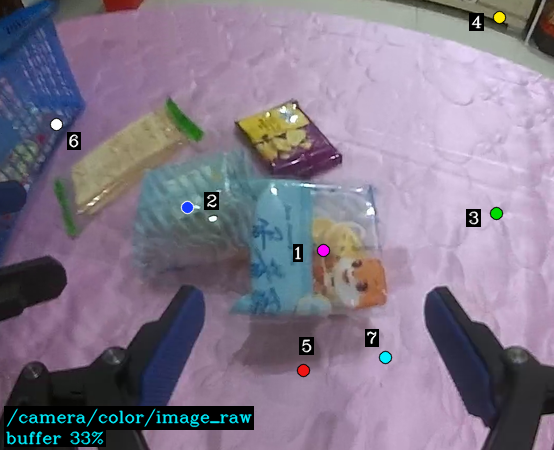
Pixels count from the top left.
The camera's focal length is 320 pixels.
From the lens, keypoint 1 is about 6.1 in away.
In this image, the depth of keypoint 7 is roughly 6.2 in.
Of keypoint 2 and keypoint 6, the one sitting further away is keypoint 6.
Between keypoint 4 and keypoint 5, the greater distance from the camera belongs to keypoint 4.
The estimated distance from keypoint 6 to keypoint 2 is 7.9 in.
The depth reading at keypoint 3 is 7.3 in.
